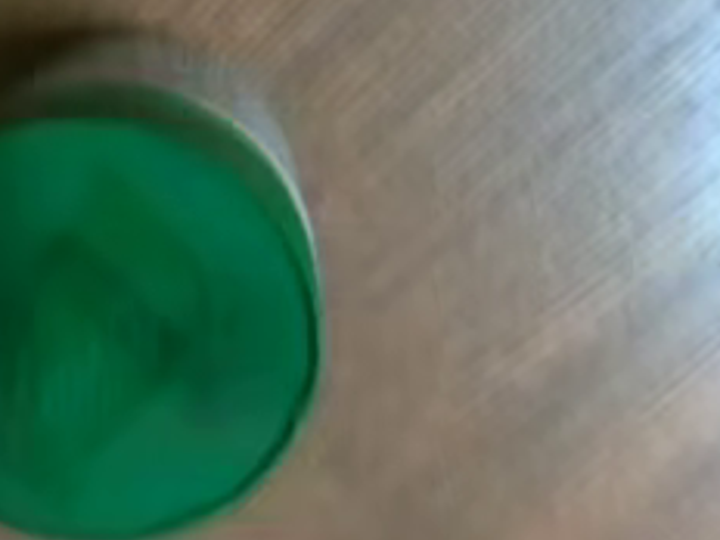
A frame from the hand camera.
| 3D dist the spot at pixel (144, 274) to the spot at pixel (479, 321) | 0.12 metres. |
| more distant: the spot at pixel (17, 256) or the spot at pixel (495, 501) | The spot at pixel (495, 501). |
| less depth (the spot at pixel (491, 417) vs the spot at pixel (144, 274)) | The spot at pixel (144, 274). |
